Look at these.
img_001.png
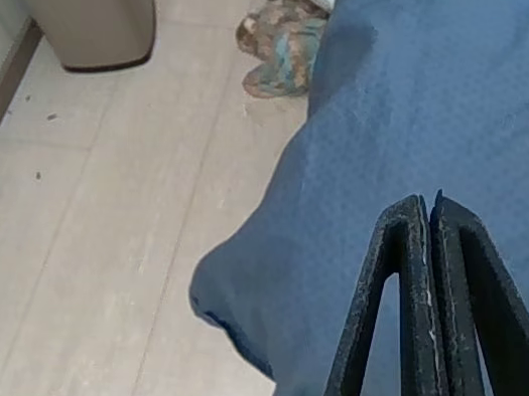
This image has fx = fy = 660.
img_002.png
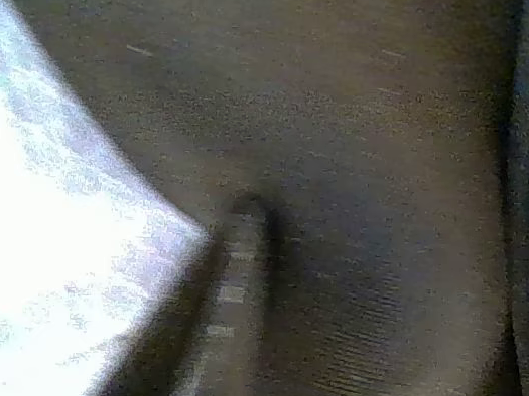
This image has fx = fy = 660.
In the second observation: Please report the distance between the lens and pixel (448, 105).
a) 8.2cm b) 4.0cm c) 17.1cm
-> a
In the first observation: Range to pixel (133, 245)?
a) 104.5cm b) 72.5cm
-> a
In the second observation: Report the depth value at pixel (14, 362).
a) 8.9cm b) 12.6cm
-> b
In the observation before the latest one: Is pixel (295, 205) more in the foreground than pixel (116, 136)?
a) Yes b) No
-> a
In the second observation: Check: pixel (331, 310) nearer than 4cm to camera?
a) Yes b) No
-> b
